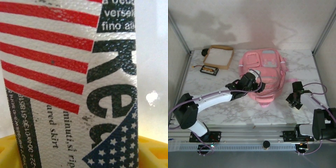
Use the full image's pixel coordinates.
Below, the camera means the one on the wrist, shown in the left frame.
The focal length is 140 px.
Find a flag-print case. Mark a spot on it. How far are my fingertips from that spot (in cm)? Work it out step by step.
Where the fingertips would meet: at (78, 140), depth ≈ 9.3 cm
Flag-print case: at (70, 70), depth ≈ 5.5 cm
Ahead = object depth - fingertip depth = 5.5 - 9.3 = -3.8 cm
Right of the fingertips ≈ -0.3 cm
Down from the fingertips ≈ -4.2 cm
Straight-line distance = √(ahead² + right² + down²) = √((-3.8)² + (-0.3)² + (-4.2)²) = 5.7 cm
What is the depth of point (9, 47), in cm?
5.7
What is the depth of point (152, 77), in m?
0.087
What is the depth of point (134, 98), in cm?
5.5
